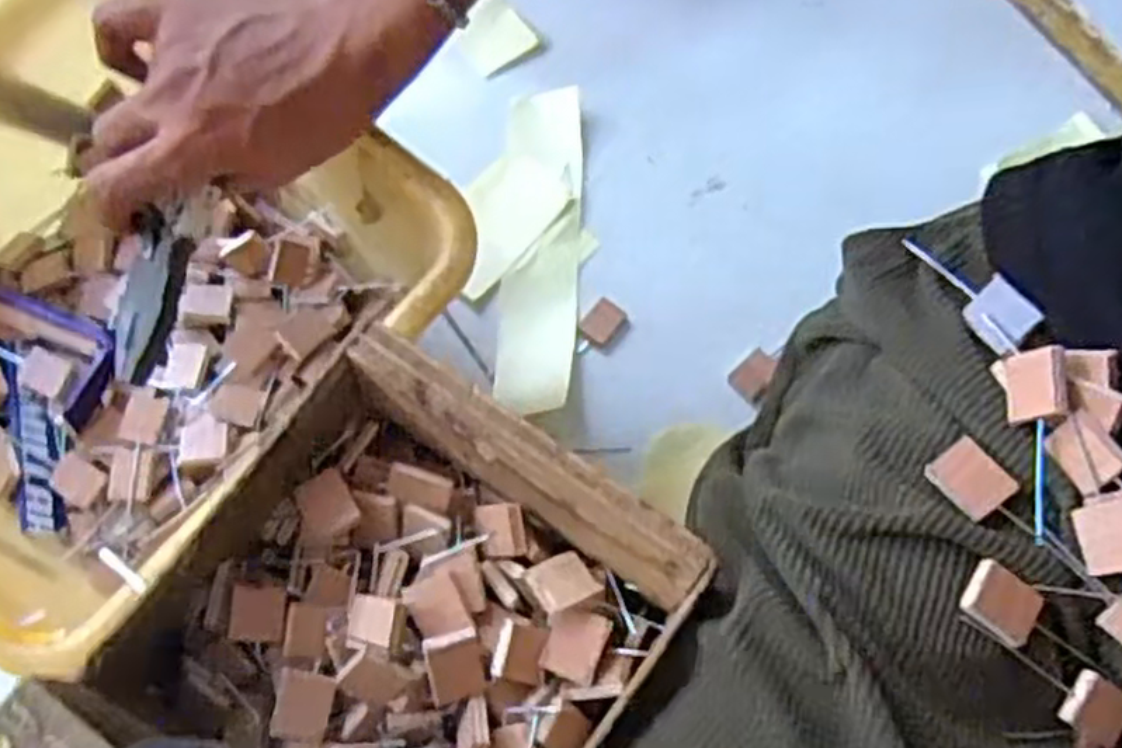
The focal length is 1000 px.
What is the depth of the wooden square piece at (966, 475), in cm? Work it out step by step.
Endpoints: (941, 453), (1003, 509)
Real size ≈ 2.8 cm
Size in pixels = √((1003 - 941)² + (509 - 453)²) = 84 px
Distance = focal length × real size / size in pixels = 1000 × 2.8 / 84 = 33.3 cm
